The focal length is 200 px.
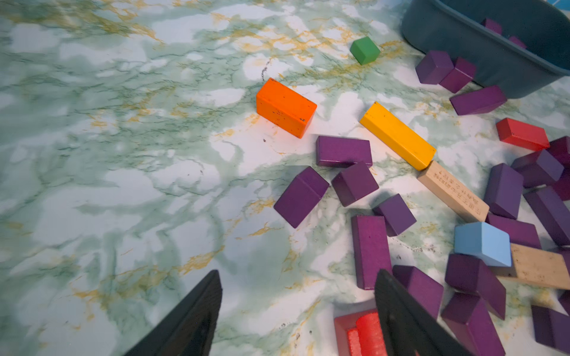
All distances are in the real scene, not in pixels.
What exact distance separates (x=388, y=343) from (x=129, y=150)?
0.793 ft

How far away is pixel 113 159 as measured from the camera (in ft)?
0.615

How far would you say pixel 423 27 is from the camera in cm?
29.3

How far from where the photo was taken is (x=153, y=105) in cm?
21.3

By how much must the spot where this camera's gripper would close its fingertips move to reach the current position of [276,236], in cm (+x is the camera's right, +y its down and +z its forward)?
(-1.7, 1.1, 9.3)

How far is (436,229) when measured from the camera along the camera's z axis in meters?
0.218

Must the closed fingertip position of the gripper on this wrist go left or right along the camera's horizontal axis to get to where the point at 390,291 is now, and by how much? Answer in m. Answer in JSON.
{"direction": "right", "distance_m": 0.038}

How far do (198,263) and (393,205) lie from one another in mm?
190

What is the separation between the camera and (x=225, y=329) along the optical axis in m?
0.157

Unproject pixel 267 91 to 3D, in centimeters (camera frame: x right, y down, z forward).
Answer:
(-2.9, -7.4, 20.8)

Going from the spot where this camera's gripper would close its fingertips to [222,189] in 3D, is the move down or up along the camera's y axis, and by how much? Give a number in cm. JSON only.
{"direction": "up", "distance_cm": 3.0}

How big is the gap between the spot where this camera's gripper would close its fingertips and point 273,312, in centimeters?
9.7

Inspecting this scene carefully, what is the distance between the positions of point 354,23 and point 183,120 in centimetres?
29.4

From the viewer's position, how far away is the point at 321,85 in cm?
26.3

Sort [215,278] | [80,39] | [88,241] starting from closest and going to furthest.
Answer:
[215,278] < [88,241] < [80,39]

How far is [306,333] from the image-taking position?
164 millimetres

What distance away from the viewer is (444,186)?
223 mm

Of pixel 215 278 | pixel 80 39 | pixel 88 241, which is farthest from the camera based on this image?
pixel 80 39

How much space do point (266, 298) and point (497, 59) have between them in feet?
1.318

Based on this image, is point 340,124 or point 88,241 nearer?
point 88,241

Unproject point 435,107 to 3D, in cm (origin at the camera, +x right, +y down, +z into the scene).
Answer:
(20.1, -8.0, 28.6)

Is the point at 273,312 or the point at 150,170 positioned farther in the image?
the point at 150,170

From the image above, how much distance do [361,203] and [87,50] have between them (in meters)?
0.344

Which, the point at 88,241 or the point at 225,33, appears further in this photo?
the point at 225,33

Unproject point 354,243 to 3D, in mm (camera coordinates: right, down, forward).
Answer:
(58, 70, 196)

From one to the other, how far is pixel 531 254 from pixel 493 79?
0.780ft

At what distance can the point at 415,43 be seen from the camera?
1.036 feet
